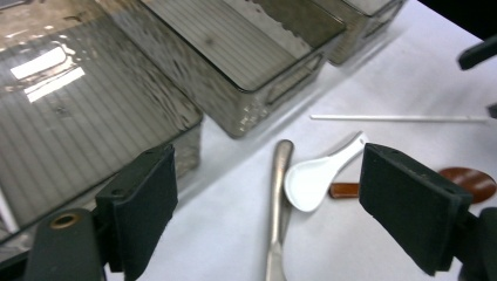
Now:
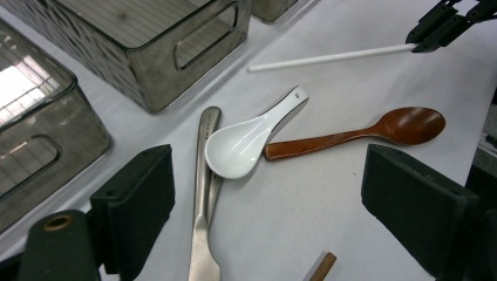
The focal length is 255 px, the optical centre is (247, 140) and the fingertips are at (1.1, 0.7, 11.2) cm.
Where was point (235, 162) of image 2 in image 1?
[305, 196]
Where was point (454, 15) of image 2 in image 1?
out of view
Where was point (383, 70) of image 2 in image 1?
[438, 126]
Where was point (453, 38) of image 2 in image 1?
out of view
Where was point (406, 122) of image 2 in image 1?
[460, 181]
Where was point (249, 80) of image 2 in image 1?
[317, 118]
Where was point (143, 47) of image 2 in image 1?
[255, 91]
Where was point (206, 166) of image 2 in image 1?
[282, 196]
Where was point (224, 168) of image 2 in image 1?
[298, 200]
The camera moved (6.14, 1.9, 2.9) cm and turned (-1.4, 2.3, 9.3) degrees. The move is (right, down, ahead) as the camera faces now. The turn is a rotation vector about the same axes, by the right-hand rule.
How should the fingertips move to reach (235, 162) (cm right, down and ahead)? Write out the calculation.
Same point in image 1: (305, 196)
Lens distortion: small
Corrected for the turn = (305, 196) rotated by (1.4, -2.3, -9.3) degrees = (302, 180)
Shift in x = 302 - 235 = 67 px
Pixels from centre = 302 - 247 = 55 px
Depth = (focal length × move right - pixels from centre × move ahead) / shift = (255 × 6.14 - 55 × 2.9) / 67 = (1565.7 - 159.5) / 67 = 1406.2 / 67 = 21.0 cm
Right of the camera = (x - centre x) × depth / focal length = (235 - 247) × 21.0 / 255 = -1.0 cm
Down from the camera = (y - centre y) × depth / focal length = (162 - 140) × 21.0 / 255 = 1.8 cm
Offset = (right, down, depth) - fingertips = (-1.0, 1.8, 21.0) - (1.1, 0.7, 11.2) = (-2.1, 1.1, 9.8) cm
Is that point where the fingertips would close? no
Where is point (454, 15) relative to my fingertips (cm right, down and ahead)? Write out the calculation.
Same point in image 1: out of view, so can't triangulate
Depth ≈ 21.0 cm
Right of the camera ≈ 17.3 cm
Down from the camera ≈ -10.4 cm
Offset = (right, down, depth) - fingertips = (17.3, -10.4, 21.0) - (1.1, 0.7, 11.2) = (16.2, -11.1, 9.8) cm
Is that point where the fingertips would close? no
